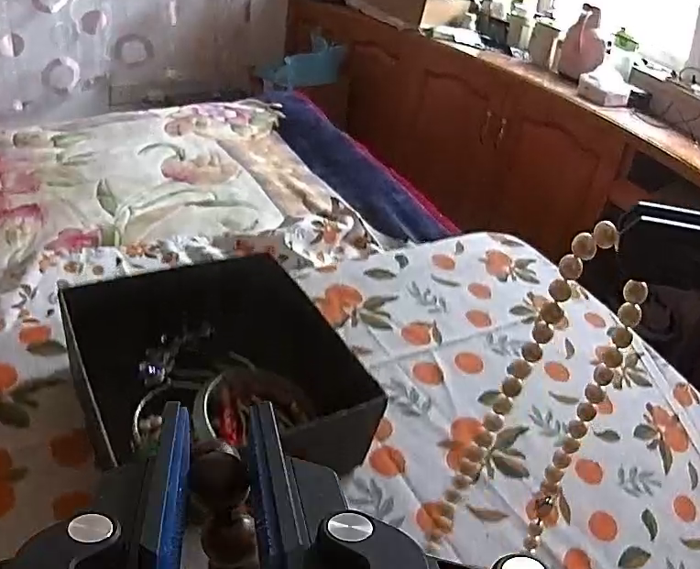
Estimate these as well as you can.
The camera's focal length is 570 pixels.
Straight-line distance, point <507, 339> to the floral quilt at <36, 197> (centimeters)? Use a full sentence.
distance from point <507, 339> to the floral quilt at <36, 197> is roughly 88.4 cm
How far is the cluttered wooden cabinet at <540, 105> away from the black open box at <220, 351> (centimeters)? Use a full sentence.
The 3D distance between the cluttered wooden cabinet at <540, 105> and the black open box at <220, 351> comes to 133.9 cm.
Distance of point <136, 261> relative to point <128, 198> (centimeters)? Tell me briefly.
The estimated distance from point <136, 261> to point <128, 198> is 21.5 cm.
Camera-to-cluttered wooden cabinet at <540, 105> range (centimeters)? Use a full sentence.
The image puts the cluttered wooden cabinet at <540, 105> at a depth of 140.5 cm.
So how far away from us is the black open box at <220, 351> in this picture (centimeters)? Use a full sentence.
The distance between the lens and the black open box at <220, 351> is 32.1 cm.
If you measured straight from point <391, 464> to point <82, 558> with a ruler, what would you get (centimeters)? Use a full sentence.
Point <82, 558> lies at a distance from point <391, 464> of about 24.5 cm.
